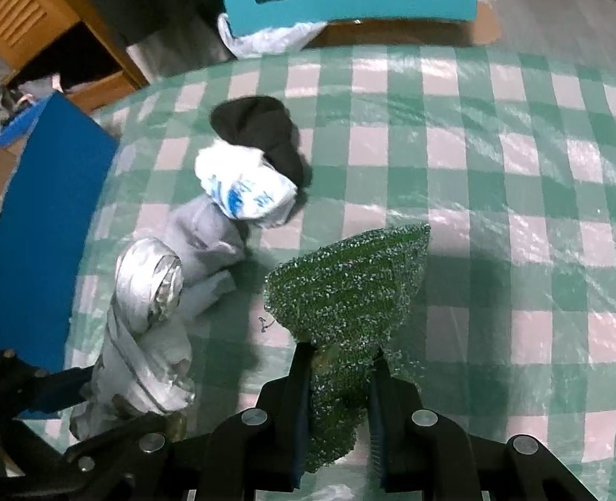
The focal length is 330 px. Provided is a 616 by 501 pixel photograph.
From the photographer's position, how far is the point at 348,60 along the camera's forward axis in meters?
0.265

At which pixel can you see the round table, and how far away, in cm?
[543, 224], 19.6 cm

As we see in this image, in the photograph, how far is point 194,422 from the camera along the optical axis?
0.683 ft

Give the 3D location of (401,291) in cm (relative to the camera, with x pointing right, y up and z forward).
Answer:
(3.1, -1.4, 10.8)

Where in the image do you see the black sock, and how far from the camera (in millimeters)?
(258,129), 238 millimeters

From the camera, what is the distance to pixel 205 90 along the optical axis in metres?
0.304

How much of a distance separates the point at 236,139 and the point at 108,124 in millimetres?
241

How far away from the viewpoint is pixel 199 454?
0.222 feet

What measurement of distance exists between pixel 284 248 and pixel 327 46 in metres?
0.365

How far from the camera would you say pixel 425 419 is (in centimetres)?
7.2

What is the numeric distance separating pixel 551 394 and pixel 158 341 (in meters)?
0.228

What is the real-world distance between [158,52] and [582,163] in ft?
2.700

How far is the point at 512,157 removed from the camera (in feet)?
0.703

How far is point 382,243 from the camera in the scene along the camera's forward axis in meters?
0.113

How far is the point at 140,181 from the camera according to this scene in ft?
0.935

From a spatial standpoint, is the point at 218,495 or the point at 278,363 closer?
the point at 218,495

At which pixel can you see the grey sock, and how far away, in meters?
[201,229], 0.211 meters

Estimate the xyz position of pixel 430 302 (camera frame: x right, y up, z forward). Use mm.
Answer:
(78, -33, 203)

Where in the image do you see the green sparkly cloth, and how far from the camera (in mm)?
(353, 278), 106 mm

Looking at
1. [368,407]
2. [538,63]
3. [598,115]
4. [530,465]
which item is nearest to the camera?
[530,465]

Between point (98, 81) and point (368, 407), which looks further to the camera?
point (98, 81)
